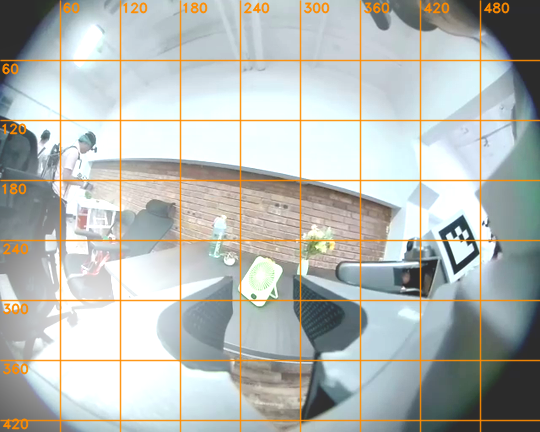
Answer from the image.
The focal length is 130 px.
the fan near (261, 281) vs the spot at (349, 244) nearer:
The fan near (261, 281)
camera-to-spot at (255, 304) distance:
15.6 inches
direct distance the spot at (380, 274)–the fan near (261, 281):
16.3 inches
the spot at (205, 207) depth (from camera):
43.1 inches
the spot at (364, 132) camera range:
36.3 inches
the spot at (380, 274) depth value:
4.4 inches
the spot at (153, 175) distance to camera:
45.6 inches
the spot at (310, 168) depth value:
36.7 inches
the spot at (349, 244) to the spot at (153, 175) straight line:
86.3 inches
